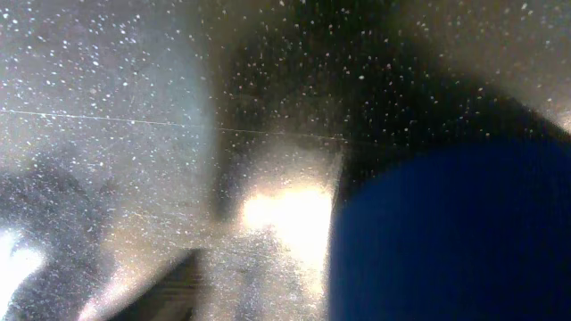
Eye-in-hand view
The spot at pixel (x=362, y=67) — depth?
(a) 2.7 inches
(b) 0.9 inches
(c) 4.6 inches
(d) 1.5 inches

a

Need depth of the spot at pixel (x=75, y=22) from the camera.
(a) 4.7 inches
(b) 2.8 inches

b

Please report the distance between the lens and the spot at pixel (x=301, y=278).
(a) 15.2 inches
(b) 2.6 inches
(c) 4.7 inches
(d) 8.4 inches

c

